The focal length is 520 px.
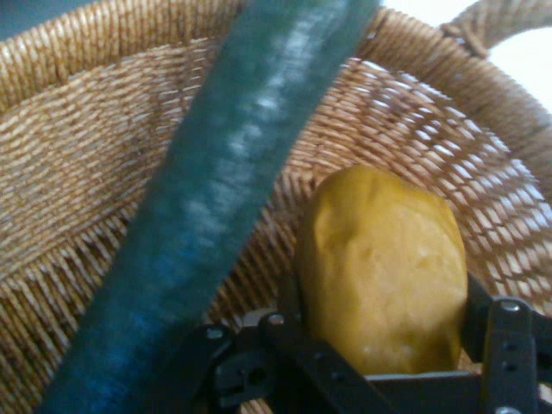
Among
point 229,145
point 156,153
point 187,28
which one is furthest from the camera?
point 156,153

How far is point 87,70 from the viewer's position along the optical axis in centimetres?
18.2

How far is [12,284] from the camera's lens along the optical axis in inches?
8.16

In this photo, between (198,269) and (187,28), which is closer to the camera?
(198,269)

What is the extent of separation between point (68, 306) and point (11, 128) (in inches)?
2.84

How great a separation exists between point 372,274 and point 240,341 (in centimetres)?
4.1

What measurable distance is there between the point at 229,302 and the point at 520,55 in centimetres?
21.6

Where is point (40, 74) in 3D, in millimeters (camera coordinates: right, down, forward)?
(-77, -43, 173)

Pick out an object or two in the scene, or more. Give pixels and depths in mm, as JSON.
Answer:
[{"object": "cucumber", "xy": [216, 207], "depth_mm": 151}, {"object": "wicker basket", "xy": [78, 156], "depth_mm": 207}, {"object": "yellow potato", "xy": [383, 267], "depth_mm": 148}]

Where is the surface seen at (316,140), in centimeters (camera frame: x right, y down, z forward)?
(1.9, -3.1, 24.3)

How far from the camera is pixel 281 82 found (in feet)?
0.483

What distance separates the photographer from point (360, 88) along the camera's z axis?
0.741 ft

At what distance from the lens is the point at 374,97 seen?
22.7 centimetres

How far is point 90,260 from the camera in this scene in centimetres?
21.6

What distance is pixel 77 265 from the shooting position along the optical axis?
214mm

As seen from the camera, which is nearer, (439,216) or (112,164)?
(439,216)

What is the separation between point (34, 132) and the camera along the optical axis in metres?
0.189

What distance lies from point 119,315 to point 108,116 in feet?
0.271
